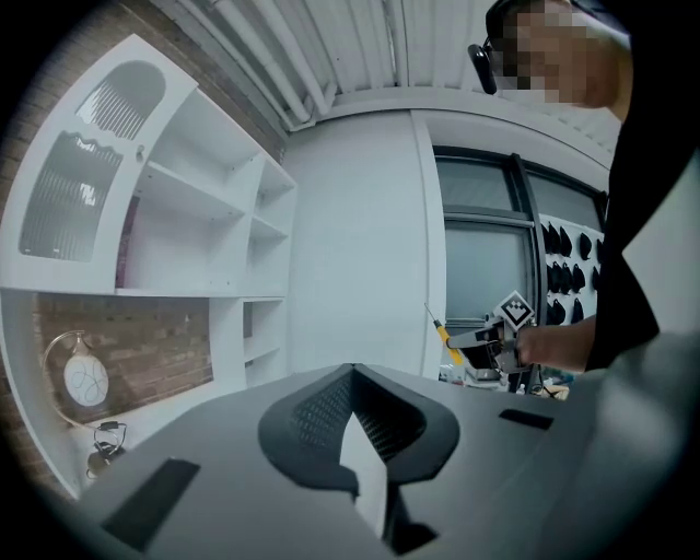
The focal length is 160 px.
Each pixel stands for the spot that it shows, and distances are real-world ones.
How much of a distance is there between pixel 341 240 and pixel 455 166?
7.873ft

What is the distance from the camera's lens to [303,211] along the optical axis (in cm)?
132.8

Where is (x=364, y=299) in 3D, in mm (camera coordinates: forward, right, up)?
(1176, 66, -138)

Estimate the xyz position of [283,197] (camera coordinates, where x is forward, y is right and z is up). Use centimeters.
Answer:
(111.0, -54.3, 62.7)

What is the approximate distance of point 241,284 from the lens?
2.432 feet

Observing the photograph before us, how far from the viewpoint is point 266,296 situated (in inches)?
37.84

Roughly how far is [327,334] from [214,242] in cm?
94.9

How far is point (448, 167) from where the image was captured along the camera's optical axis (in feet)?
6.84

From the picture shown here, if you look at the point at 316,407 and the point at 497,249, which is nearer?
the point at 316,407

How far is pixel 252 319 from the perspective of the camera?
1.07 m

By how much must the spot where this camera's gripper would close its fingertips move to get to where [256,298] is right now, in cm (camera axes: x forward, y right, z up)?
(75.5, -58.1, -5.1)

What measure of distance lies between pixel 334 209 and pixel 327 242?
0.29 meters

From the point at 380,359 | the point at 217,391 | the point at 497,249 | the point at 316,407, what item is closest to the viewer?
the point at 316,407

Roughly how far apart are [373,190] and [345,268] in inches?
27.79

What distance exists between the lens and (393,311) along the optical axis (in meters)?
1.15

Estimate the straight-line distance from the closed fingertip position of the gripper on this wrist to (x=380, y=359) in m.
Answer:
1.14

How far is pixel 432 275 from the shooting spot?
1.17m

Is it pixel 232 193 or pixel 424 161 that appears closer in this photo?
pixel 232 193

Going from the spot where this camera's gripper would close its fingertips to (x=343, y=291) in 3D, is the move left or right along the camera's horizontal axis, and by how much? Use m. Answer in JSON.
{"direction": "left", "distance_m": 0.093}

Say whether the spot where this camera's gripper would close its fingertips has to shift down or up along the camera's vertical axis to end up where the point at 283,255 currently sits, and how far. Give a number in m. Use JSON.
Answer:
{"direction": "up", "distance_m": 0.224}

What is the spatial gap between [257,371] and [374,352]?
0.86m

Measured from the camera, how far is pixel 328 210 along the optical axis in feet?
4.26

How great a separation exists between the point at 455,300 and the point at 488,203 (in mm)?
1538

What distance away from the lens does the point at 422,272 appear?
115.7 centimetres

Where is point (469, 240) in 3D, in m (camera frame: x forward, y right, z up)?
(1.963, 1.566, 0.551)

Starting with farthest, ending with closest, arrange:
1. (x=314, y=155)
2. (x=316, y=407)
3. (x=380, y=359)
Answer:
(x=314, y=155) > (x=380, y=359) > (x=316, y=407)

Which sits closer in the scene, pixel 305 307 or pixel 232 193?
pixel 232 193
